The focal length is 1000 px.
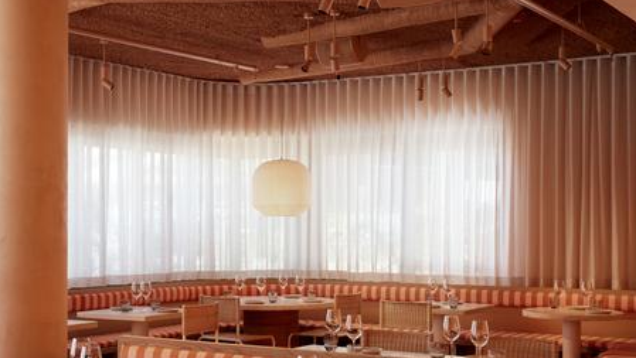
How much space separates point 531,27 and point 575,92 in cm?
203

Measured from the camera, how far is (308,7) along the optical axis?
8635mm

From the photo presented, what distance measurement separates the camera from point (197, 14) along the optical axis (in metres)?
8.90

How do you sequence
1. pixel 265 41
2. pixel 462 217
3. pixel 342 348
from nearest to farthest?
1. pixel 342 348
2. pixel 265 41
3. pixel 462 217

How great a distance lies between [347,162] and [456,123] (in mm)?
1451

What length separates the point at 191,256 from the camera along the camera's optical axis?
12.1 metres

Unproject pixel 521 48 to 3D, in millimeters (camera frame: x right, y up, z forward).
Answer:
(2045, 1307, 10202)

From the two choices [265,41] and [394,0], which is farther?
[265,41]

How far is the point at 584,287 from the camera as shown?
10444 millimetres

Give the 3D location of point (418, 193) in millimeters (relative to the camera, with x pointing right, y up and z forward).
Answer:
(1159, -164, 11646)

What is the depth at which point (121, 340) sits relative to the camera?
6.07m

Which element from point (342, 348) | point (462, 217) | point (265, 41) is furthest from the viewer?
point (462, 217)

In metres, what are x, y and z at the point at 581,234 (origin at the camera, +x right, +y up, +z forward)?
(2.75, -0.58, 10.61)

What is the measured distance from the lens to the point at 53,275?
5.93 metres

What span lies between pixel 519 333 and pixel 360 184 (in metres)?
2.64

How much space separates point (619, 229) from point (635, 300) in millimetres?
773

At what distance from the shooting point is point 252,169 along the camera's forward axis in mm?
12668

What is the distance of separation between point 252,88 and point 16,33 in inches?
271

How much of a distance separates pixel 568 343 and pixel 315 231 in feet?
14.0

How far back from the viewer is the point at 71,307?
1007 cm

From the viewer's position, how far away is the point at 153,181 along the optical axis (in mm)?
11648

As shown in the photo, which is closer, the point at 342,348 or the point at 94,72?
the point at 342,348

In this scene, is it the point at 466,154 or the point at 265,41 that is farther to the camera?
the point at 466,154
